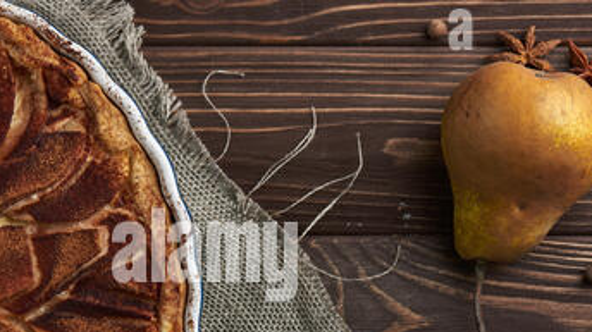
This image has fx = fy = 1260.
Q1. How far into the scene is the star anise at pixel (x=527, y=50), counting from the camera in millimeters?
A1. 556 mm

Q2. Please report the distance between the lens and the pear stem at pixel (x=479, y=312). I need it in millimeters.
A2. 564 mm

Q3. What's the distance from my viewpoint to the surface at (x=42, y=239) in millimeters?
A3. 487 mm

